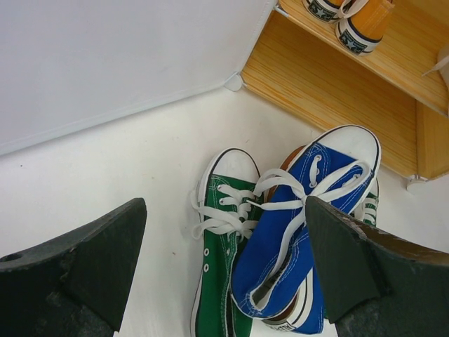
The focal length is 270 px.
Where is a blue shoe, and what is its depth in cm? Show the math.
Pixel: (335, 168)
Edges: (266, 318), (334, 128)
Size in the image = √((334 - 266)² + (318 - 128)²) = 202 px
Actual size ≈ 22.3 cm
Depth = focal length · actual size / size in the image = 270 · 22.3 / 202 = 29.8 cm
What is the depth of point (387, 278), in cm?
7.2
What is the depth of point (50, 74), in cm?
25.2
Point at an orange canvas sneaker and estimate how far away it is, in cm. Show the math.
Pixel: (360, 28)
Edges: (338, 15), (384, 30)
Size in the image = √((384 - 338)² + (30 - 15)²) = 48 px
Actual size ≈ 6.6 cm
Depth = focal length · actual size / size in the image = 270 · 6.6 / 48 = 37.1 cm
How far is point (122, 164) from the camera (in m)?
0.357
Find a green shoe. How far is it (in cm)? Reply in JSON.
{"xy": [228, 217], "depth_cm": 29.7}
